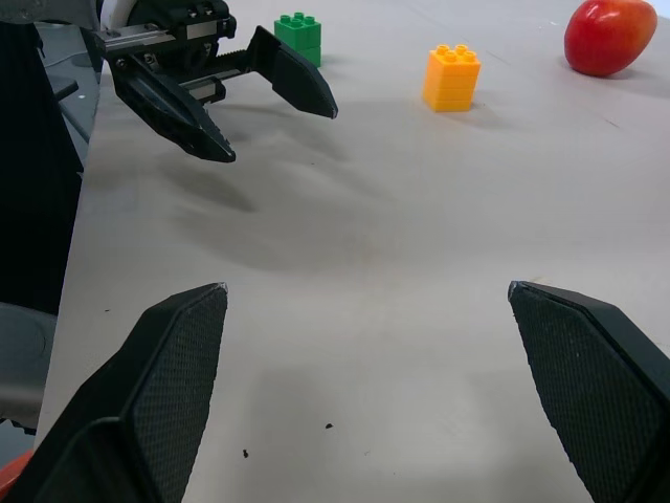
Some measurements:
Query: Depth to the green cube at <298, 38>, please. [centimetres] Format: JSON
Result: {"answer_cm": 36.0}
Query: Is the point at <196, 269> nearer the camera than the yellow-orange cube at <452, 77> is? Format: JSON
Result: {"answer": true}
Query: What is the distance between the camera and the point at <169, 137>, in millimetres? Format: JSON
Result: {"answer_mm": 207}
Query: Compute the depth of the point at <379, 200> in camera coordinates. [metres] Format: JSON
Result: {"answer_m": 0.237}
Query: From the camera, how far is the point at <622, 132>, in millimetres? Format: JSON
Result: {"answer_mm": 317}
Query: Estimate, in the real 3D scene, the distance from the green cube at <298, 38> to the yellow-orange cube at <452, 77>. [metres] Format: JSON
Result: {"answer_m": 0.140}
